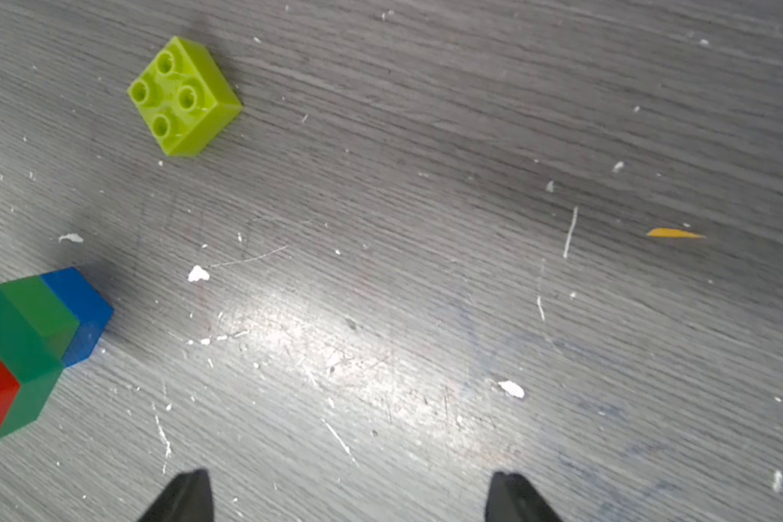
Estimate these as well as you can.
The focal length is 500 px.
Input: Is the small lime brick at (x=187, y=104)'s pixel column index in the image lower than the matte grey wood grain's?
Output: yes
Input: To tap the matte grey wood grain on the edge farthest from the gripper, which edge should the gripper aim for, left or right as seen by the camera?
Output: right
